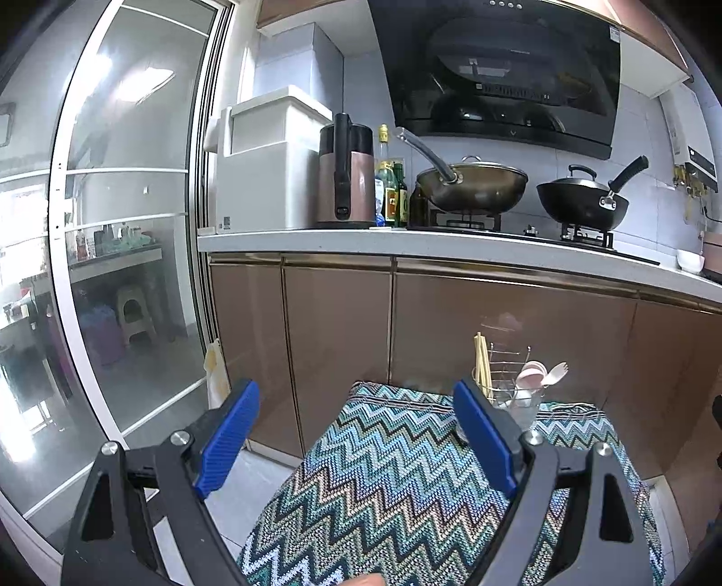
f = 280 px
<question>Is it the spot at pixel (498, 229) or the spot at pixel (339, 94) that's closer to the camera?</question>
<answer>spot at pixel (498, 229)</answer>
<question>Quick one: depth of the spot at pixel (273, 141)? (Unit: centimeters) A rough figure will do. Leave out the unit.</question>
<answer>56</answer>
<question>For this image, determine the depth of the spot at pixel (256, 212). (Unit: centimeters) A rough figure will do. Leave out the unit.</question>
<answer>61</answer>
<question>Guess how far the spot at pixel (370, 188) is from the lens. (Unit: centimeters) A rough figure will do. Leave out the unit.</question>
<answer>61</answer>
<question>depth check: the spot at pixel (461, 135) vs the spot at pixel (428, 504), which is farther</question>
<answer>spot at pixel (461, 135)</answer>
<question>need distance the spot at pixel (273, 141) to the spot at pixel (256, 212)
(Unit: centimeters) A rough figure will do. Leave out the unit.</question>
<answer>18</answer>
